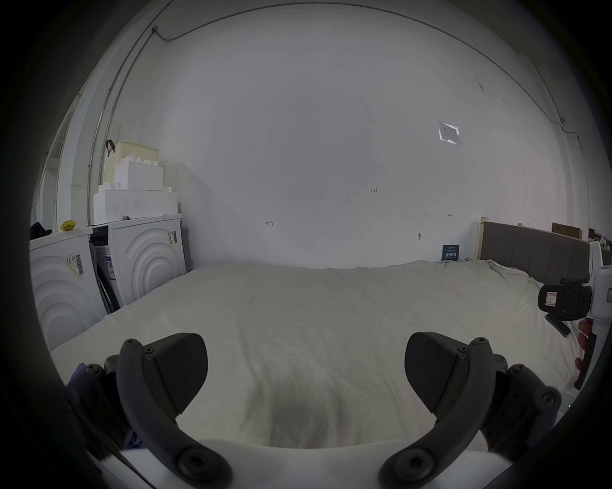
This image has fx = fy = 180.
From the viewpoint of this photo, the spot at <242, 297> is 63.9 cm away.
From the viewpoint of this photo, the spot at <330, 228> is 107.5 cm away.
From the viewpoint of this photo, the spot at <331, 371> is 31.5 cm away.
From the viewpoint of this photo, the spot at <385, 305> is 57.1 cm away.
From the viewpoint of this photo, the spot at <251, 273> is 90.7 cm away.
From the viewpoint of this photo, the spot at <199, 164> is 103.5 cm away.
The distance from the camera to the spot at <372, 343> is 39.1 cm.
